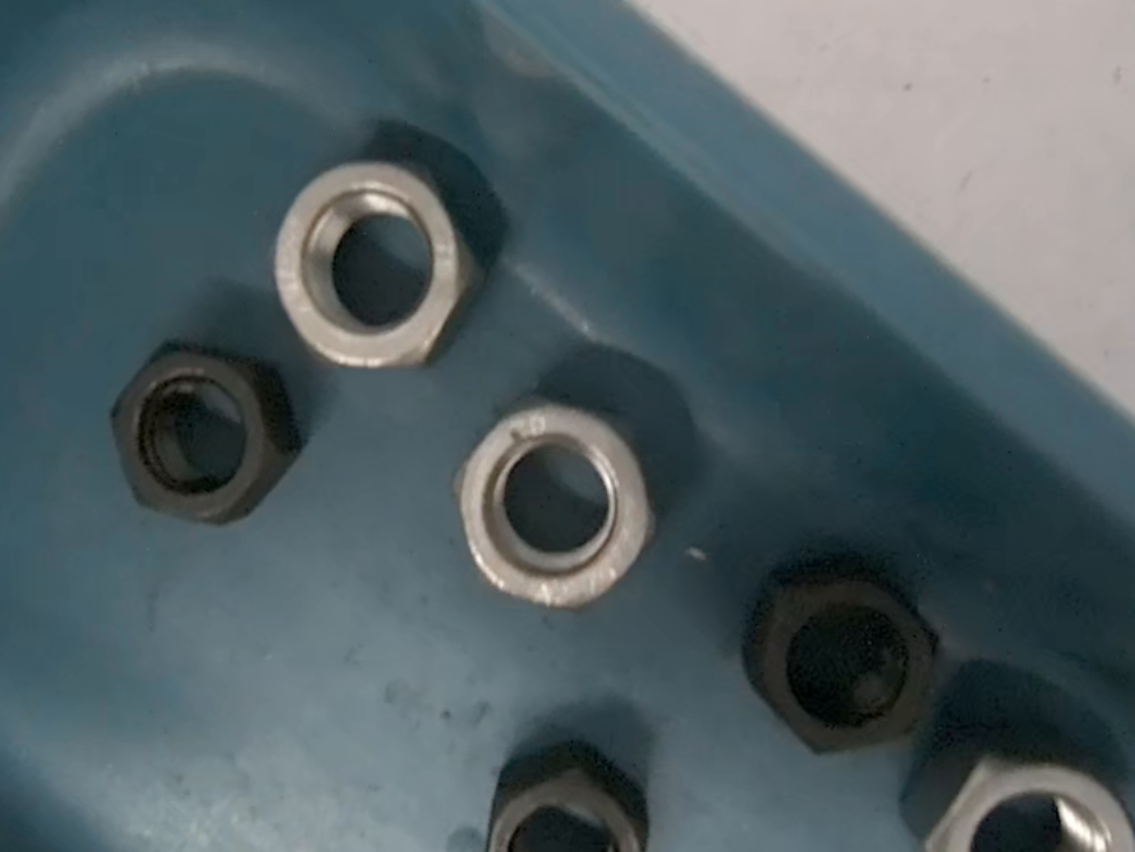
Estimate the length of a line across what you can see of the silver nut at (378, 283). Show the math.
Real size ≈ 2.5 cm
Endpoints: (319, 175), (421, 362)
Apparent size = sqrt((421 - 319)^2 + (362 - 175)^2) = 213 px
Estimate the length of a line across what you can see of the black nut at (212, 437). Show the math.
Real size ≈ 2.4 cm
Endpoints: (113, 413), (293, 458)
Apparent size = sqrt((293 - 113)^2 + (458 - 413)^2) = 186 px
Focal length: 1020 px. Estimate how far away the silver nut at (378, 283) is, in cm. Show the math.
Distance from the camera = focal length * real size / apparent size = 1020 * 2.5 / 213 = 12.0 cm
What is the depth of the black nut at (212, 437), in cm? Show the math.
Distance from the camera = focal length * real size / apparent size = 1020 * 2.4 / 186 = 13.2 cm
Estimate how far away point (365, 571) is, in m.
0.144
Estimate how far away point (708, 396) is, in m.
0.136
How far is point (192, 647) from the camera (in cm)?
14.7
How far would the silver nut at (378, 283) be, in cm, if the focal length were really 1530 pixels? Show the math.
Distance from the camera = focal length * real size / apparent size = 1530 * 2.5 / 213 = 18.0 cm
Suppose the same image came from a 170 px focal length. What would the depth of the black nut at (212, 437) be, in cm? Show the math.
Distance from the camera = focal length * real size / apparent size = 170 * 2.4 / 186 = 2.2 cm
